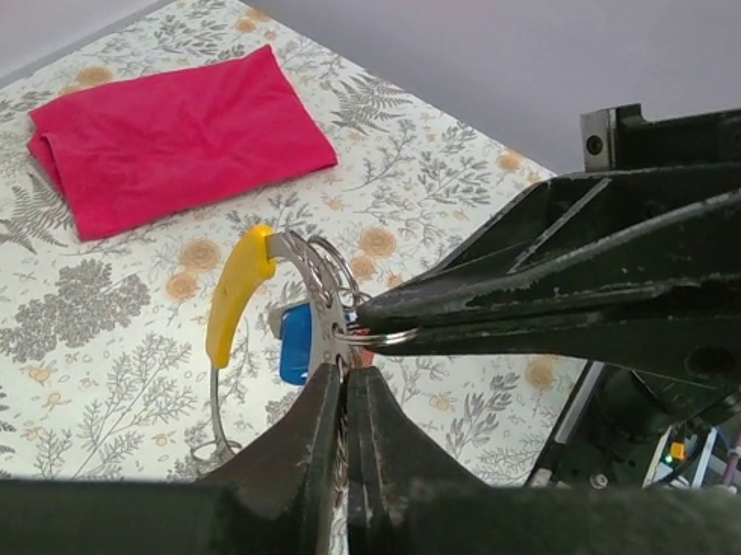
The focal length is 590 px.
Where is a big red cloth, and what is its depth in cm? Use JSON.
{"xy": [142, 150], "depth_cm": 61.6}
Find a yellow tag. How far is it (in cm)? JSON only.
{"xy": [250, 266], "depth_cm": 19.9}
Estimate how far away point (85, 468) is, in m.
0.450
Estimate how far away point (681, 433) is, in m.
0.552
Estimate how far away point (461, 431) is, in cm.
51.5
